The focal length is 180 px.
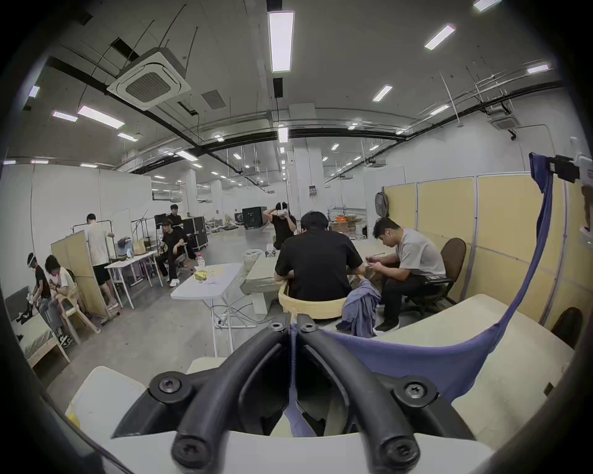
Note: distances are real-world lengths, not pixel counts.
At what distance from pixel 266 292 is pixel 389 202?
2442mm

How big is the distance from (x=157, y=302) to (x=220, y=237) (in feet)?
16.53

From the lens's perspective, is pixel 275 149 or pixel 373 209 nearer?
pixel 373 209

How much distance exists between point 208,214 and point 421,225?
7.36 metres

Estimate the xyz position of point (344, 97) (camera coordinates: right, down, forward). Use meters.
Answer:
(1.758, -5.200, 4.986)

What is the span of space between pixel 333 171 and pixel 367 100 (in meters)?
3.37

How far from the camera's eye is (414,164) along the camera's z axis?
228.08 inches

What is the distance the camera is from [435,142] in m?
4.36

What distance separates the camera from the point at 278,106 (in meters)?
5.46

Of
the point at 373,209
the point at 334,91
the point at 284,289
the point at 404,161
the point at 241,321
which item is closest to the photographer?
the point at 284,289

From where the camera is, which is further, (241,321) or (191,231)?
(191,231)

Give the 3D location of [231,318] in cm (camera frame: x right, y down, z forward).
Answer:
(-74.4, 92.6, 179.7)

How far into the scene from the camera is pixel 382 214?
282.6 centimetres

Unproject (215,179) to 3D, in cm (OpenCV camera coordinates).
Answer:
(-345.2, -248.8, 671.1)

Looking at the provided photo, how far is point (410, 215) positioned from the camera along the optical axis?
86.12 inches

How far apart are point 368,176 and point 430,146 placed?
171.19 inches

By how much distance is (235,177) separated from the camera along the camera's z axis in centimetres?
689.5

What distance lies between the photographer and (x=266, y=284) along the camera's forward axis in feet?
5.68

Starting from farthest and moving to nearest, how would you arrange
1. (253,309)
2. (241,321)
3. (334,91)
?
(334,91)
(253,309)
(241,321)

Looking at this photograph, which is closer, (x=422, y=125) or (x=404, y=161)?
(x=422, y=125)

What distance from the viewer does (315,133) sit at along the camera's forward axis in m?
5.21

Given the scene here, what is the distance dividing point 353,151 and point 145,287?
863.9cm

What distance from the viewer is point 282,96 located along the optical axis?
15.722 feet
